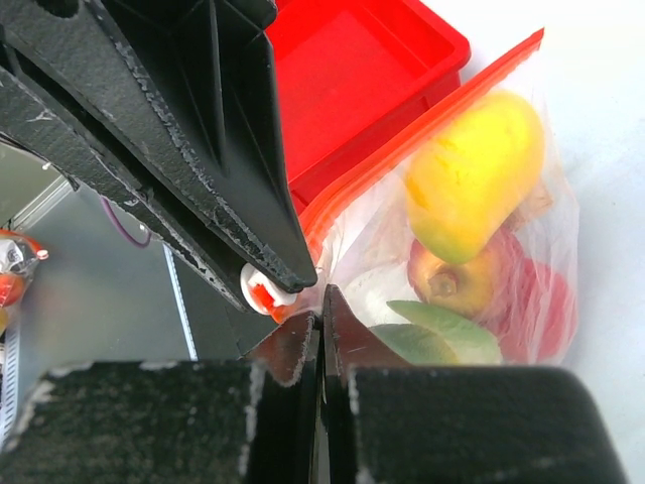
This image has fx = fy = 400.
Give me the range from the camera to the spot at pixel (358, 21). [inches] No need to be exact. Looks like 23 in.
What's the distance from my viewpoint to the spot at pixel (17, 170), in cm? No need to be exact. The camera is 79 cm from the spot at pixel (17, 170).
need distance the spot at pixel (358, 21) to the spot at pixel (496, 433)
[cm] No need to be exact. It comes to 66 cm.
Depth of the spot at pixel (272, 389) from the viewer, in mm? I'd say 40 mm.
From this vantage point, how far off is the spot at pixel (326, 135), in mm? Roughly 531 mm.
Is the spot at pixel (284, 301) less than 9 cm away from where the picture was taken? No.
